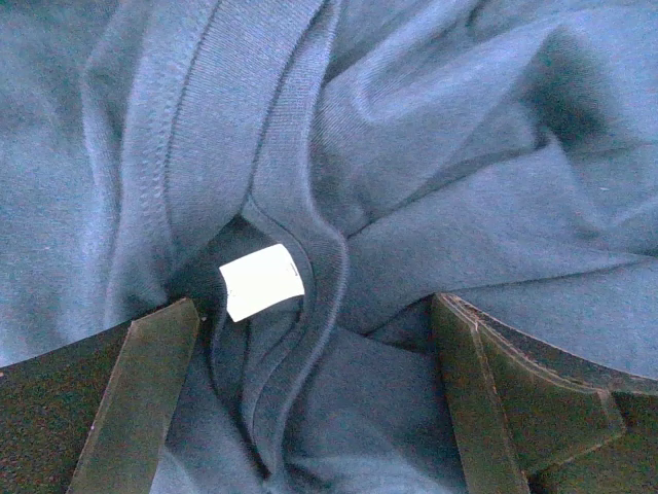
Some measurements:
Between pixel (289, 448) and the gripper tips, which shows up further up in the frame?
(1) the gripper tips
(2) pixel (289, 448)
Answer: 1
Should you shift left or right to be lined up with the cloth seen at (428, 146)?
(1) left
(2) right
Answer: 2
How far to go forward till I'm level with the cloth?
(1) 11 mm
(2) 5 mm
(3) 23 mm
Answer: 3
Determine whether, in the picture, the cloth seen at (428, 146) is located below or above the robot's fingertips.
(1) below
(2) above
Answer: 2
